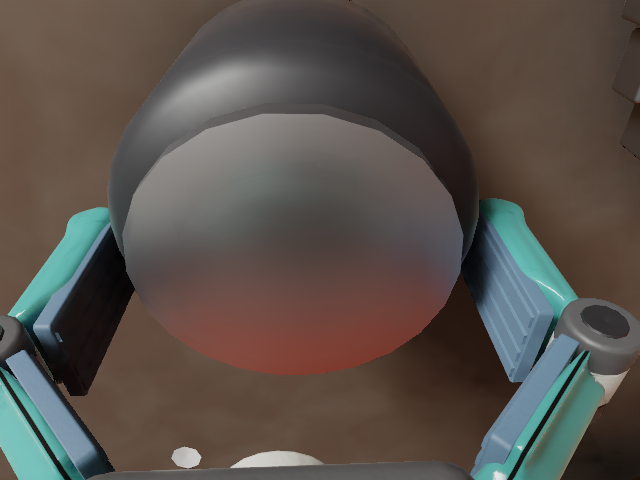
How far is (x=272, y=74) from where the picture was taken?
8.8cm

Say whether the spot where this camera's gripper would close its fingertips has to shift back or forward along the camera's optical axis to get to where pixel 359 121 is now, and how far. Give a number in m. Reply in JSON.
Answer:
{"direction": "back", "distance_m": 0.051}

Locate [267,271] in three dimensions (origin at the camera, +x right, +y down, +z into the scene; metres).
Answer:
(-0.011, 0.007, 0.101)

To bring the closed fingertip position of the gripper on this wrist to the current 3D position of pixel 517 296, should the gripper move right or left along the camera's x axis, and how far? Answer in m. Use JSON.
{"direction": "right", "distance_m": 0.050}

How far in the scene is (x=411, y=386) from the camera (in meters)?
0.27

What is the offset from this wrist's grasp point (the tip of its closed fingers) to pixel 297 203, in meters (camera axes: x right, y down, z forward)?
(0.002, -0.006, -0.046)

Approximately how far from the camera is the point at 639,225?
0.20m

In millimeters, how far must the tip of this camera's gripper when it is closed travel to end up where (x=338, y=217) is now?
45

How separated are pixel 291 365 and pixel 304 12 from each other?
89 millimetres

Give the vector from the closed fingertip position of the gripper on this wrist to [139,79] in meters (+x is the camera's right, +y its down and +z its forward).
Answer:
(-0.056, -0.055, 0.024)

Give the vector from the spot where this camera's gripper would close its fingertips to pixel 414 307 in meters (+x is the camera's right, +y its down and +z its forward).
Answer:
(0.029, 0.017, -0.026)

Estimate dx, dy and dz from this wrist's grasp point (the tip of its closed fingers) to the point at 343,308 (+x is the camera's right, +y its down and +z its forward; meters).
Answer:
(0.012, 0.017, -0.028)

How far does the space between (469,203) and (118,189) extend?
80 millimetres

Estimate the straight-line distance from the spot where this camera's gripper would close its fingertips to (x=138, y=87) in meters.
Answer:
0.08

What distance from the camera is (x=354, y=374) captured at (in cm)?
26.3

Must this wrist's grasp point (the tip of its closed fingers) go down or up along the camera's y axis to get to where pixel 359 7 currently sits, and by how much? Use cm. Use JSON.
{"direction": "up", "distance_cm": 6.8}

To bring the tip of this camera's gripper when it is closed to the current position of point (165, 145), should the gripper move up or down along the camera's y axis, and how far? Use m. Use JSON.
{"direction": "up", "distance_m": 0.018}

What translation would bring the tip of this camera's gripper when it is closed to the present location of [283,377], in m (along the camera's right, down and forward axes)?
(-0.015, 0.079, 0.127)

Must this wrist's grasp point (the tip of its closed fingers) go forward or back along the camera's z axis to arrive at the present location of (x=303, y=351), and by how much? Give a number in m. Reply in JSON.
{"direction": "back", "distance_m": 0.019}

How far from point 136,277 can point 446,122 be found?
0.251ft
